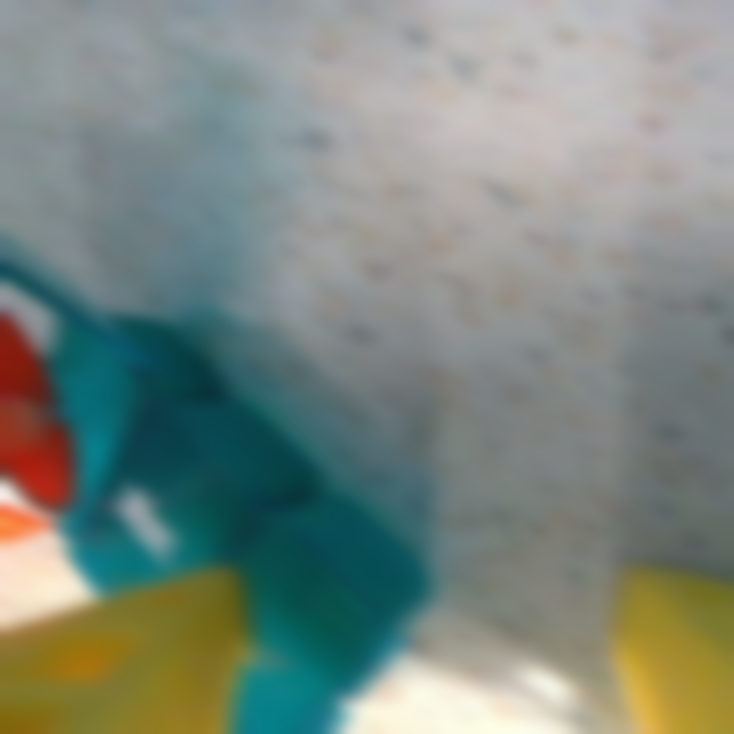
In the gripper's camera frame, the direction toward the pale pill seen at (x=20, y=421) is up.
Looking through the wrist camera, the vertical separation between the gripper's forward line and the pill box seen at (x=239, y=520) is 0.8 cm up.
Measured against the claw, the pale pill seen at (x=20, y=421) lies left.
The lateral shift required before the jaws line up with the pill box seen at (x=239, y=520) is 3.2 cm to the left.
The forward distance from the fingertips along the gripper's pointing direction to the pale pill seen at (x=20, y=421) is 0.7 cm.
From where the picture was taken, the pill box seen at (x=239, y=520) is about 9.7 cm away.
